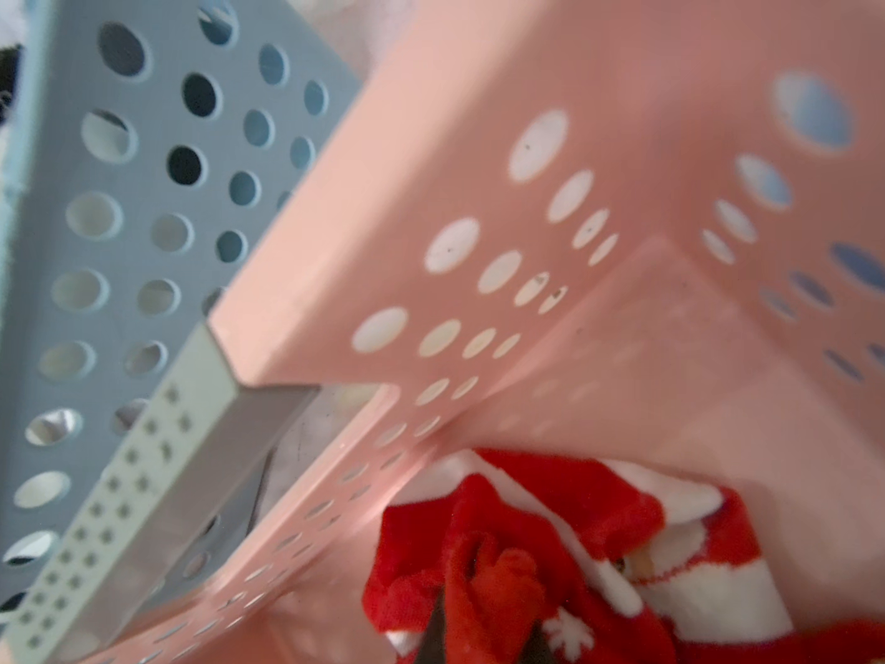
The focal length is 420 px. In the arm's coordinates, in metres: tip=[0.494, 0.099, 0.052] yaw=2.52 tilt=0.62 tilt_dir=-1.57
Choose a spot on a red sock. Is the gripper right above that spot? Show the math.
Red sock: pixel (493, 583)
Going straight down, the gripper lands at: (517, 553)
Gap right in the picture ≈ 0.010 m, after correcting for the viewing angle (in raw pixels, the point is left of the landing spot)
Gap up in the picture ≈ 0.012 m, after correcting for the viewing angle (in raw pixels, the point is below the landing spot)
Picture right, in the arm's axes = (cos(yaw), sin(yaw)) = (cos(2.52), sin(2.52)) = (-0.813, 0.582)
Picture up, in the arm's axes = (-sin(yaw), cos(yaw)) = (-0.582, -0.813)
Move = gap right × picture right + gap up × picture up = 0.010 × (-0.813, 0.582) + 0.012 × (-0.582, -0.813) = (-0.015, -0.004) m
Target = tip + move = (0.494, 0.099) + (-0.015, -0.004) = (0.479, 0.095) m
Length of the move = √((-0.015)² + (-0.004)²) = 0.016 m
Lined up (within 0.02 m)? 0.016 < 0.02, so yes
